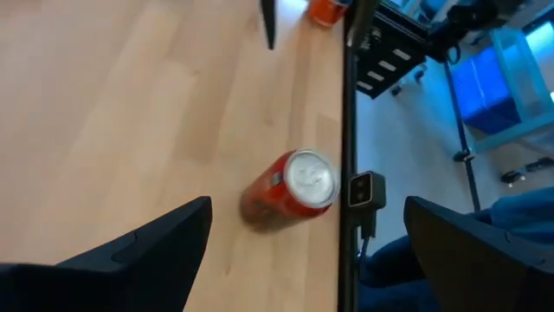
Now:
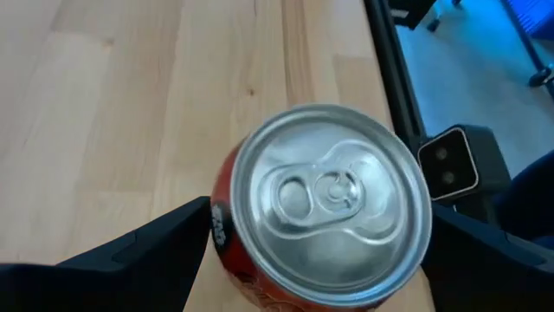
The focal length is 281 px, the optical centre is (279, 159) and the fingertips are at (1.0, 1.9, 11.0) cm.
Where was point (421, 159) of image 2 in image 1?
[350, 184]
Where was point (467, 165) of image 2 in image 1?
[368, 192]
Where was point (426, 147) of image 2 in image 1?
[354, 179]
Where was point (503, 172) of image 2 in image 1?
[383, 198]
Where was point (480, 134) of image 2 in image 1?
[379, 178]
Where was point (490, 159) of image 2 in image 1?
[379, 191]
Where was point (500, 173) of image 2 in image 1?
[381, 199]
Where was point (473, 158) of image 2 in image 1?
[371, 188]
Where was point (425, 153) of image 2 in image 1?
[353, 181]
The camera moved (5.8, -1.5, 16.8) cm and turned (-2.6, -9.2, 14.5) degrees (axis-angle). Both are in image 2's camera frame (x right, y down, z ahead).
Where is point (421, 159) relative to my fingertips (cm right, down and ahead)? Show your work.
Same point in image 1: (350, 184)
Lens distortion: small, but the shift is too small to rely on once the turn is undone
Depth by eye ≈ 21.9 cm
Right of the camera = (x - centre x) × depth / focal length = (421 - 279) × 21.9 / 281 = 11.1 cm
Down from the camera = (y - centre y) × depth / focal length = (159 - 159) × 21.9 / 281 = 0.0 cm
Offset = (right, down, depth) - fingertips = (11.1, 0.0, 21.9) - (1.0, 1.9, 11.0) = (10.1, -1.9, 10.9) cm
Between the fingers? no
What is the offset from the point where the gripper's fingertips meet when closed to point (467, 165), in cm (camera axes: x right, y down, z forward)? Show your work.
Same point in image 1: (368, 192)
Lens distortion: small
Without the rotation = (368, 192) rotated by (2.6, 9.2, -14.5) degrees = (424, 150)
Disparity in x = 424 - 467 = -43 px
Pixels from centre = 424 - 279 = 145 px
Depth = (focal length × move right - pixels from centre × move ahead) / disparity = (281 × 5.8 - 145 × 16.8) / (-43) = (1629.8 - 2436) / (-43) = -806.2 / (-43) = 18.7 cm
Right of the camera ≈ 12.6 cm
Down from the camera ≈ 0.5 cm
Offset = (right, down, depth) - fingertips = (12.6, 0.5, 18.7) - (1.0, 1.9, 11.0) = (11.6, -1.4, 7.7) cm
Between the fingers? no
